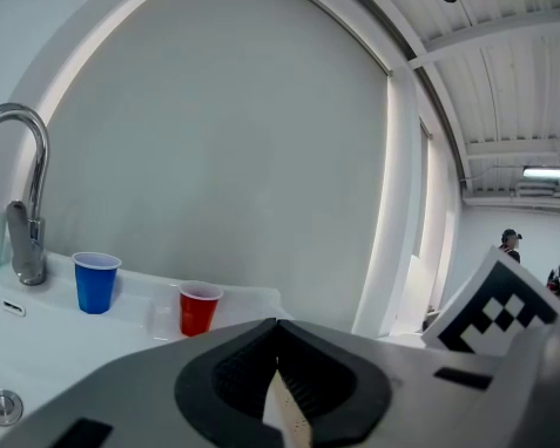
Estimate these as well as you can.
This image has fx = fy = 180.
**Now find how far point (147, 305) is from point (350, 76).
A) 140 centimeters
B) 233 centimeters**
A

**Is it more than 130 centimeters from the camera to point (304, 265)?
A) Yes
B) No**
B

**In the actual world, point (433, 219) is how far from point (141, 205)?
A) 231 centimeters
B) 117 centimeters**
A

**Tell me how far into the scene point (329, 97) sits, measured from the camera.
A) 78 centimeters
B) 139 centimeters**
A

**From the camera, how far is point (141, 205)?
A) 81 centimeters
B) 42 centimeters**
B

